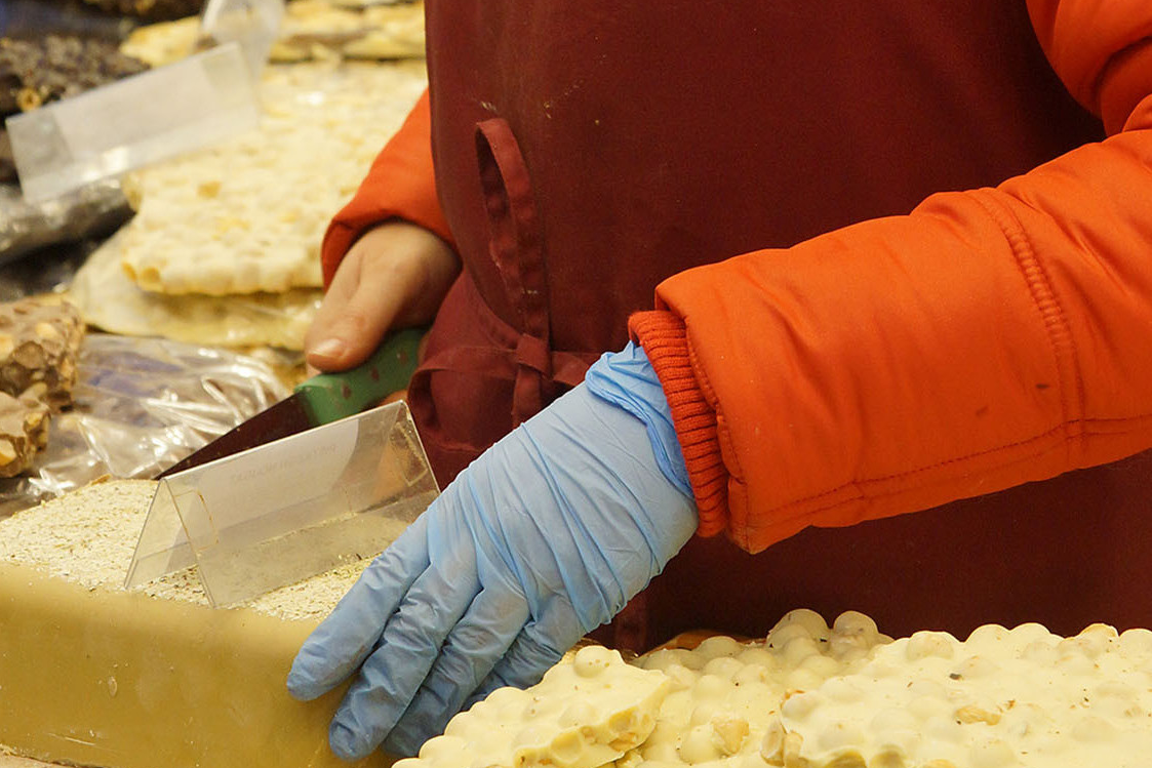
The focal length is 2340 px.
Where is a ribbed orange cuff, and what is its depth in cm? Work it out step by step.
Position in the image: (688, 414)
Edge pixels: (653, 310), (723, 529)
Size in the image = √((723 - 653)² + (529 - 310)²) = 230 px
Actual size ≈ 9.2 cm
Distance from the camera = focal length × actual size / size in the image = 2340 × 9.2 / 230 = 93.6 cm
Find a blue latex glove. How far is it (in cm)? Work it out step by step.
Position in the image: (507, 564)
Edge pixels: (330, 728), (668, 416)
Size in the image = √((668 - 330)² + (728 - 416)²) = 460 px
Actual size ≈ 19.0 cm
Distance from the camera = focal length × actual size / size in the image = 2340 × 19.0 / 460 = 96.7 cm
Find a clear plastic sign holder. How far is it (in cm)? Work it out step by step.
Position in the image: (289, 506)
Edge pixels: (127, 569), (425, 457)
Size in the image = √((425 - 127)² + (569 - 457)²) = 318 px
Actual size ≈ 13.9 cm
Distance from the camera = focal length × actual size / size in the image = 2340 × 13.9 / 318 = 102.3 cm
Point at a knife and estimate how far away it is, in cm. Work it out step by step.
Position in the image: (318, 401)
Edge pixels: (159, 476), (425, 334)
Size in the image = √((425 - 159)² + (476 - 334)²) = 302 px
Actual size ≈ 15.8 cm
Distance from the camera = focal length × actual size / size in the image = 2340 × 15.8 / 302 = 122.4 cm
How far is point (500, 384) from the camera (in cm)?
117.2
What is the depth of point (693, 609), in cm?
111.6
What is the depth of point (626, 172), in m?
1.06
